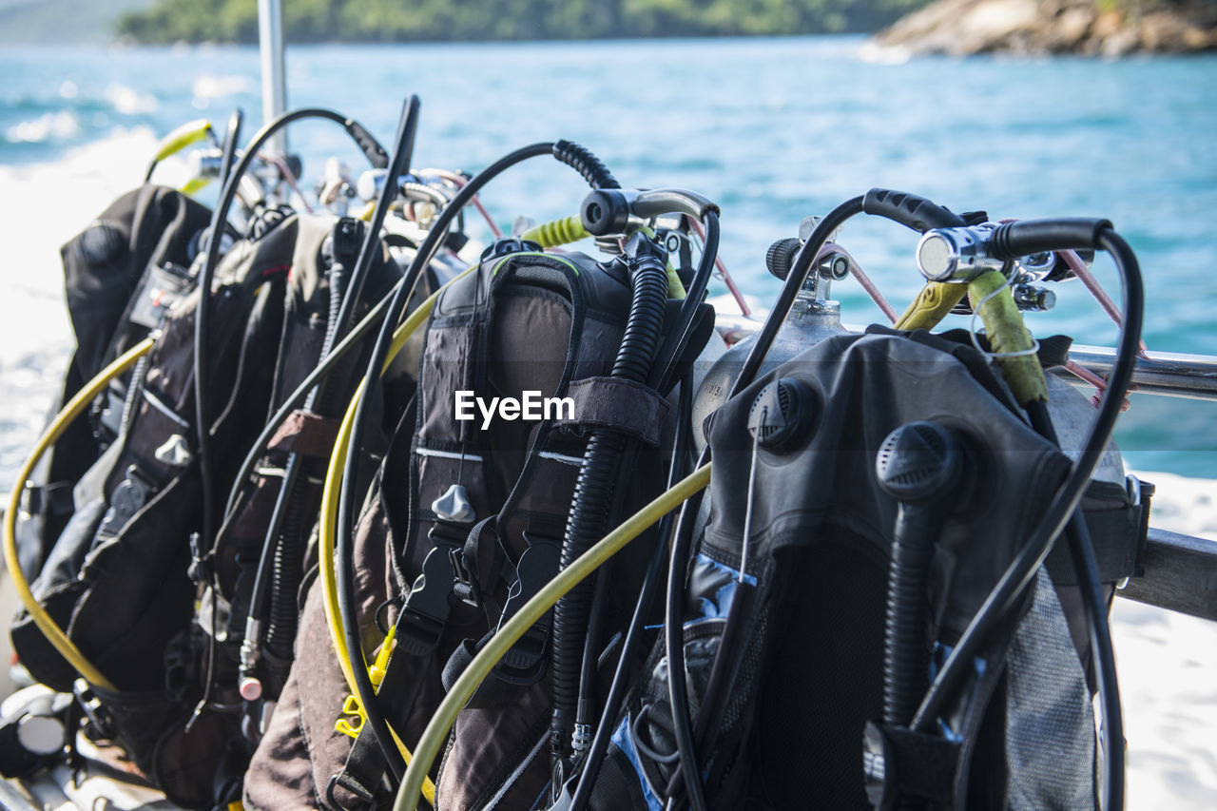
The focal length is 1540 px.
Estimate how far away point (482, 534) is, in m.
1.367
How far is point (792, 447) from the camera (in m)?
1.160
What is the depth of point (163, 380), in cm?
187.3
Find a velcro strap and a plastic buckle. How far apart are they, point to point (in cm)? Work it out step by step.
Velcro strap: at (617, 407), depth ≈ 129.1 cm
Plastic buckle: at (427, 603), depth ≈ 139.4 cm
Gap in the image plane ≈ 24.6 cm
Depth gap = 139.4 - 129.1 = 10.3 cm
Total distance = √(gap in the image plane² + depth gap²) = √(24.6² + 10.3²) = 26.7 cm
